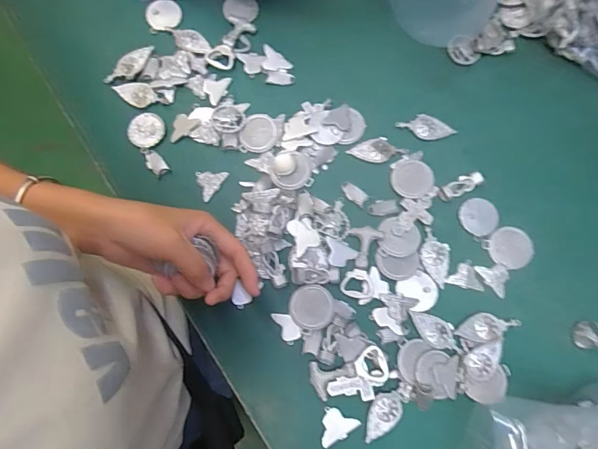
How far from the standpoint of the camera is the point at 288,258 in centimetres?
40.0

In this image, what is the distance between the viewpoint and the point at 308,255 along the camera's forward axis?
40.0 centimetres

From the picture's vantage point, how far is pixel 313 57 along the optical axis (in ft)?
1.479

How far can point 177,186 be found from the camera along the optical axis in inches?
16.49

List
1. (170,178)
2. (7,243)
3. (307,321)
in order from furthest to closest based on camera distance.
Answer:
(170,178), (307,321), (7,243)

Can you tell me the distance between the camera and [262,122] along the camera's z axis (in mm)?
430

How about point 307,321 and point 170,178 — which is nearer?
point 307,321

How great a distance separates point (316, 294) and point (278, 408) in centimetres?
10.6

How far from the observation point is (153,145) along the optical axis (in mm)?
425

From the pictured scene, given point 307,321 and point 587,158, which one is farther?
point 587,158

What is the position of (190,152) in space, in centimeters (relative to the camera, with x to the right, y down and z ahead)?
(-11.0, -7.3, 42.5)

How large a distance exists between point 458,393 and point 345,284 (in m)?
0.134

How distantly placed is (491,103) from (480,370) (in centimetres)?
26.7

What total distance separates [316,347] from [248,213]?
0.139m

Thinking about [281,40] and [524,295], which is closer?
[524,295]

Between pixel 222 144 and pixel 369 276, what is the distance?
0.196 metres

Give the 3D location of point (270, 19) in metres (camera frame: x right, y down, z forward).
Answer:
(-0.031, -0.225, 0.461)

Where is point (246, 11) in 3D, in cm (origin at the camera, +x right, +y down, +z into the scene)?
(-5.7, -23.1, 45.4)

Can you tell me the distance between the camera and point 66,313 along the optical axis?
23.6cm

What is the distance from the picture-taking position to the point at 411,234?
40.3cm

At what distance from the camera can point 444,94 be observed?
0.443 m

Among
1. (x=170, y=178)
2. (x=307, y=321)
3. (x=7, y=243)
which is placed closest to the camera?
(x=7, y=243)

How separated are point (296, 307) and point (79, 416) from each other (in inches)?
8.13
